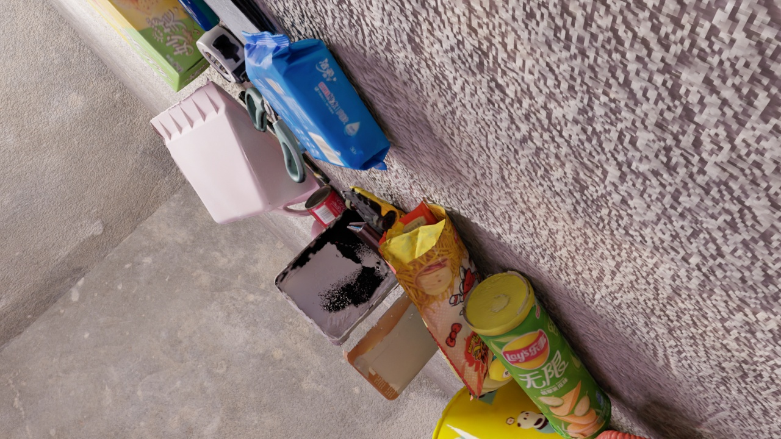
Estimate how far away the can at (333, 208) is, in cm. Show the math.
Opposite edges: (316, 190), (377, 252)
Physical span ≈ 14.1 cm
Span in pixels = √((377 − 316)² + (252 − 190)²) = 87 px
Focal length ≈ 560 px
Distance = focal length × physical span ÷ span in pixels = 560 × 14.1 ÷ 87 = 90.8 cm
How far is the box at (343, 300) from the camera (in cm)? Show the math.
Opposite edges: (308, 244), (425, 365)
Physical span ≈ 25.0 cm
Span in pixels = √((425 − 308)² + (365 − 244)²) = 168 px
Distance = focal length × physical span ÷ span in pixels = 560 × 25.0 ÷ 168 = 83.3 cm
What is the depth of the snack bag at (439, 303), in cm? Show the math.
Opposite edges: (385, 233), (483, 393)
Physical span ≈ 19.9 cm
Span in pixels = √((483 − 385)² + (393 − 233)²) = 188 px
Distance = focal length × physical span ÷ span in pixels = 560 × 19.9 ÷ 188 = 59.3 cm
